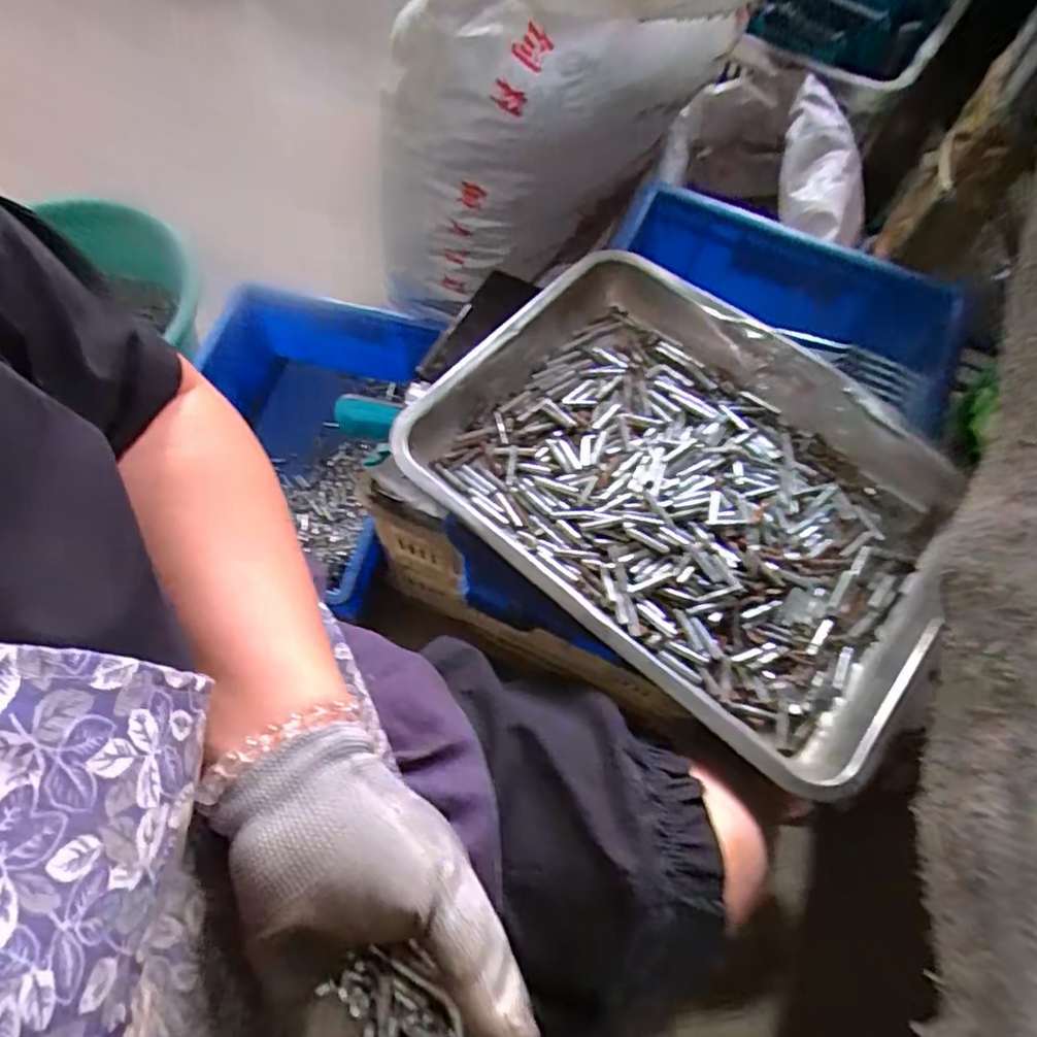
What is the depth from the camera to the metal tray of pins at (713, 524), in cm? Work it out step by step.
Edges: (420, 395), (875, 773)
True size across the line of sight ≈ 40.3 cm
Apparent size = √((875 - 420)² + (773 - 395)²) = 592 px
Focal length ≈ 650 px
Depth = focal length × true size / apparent size = 650 × 40.3 / 592 = 44.2 cm
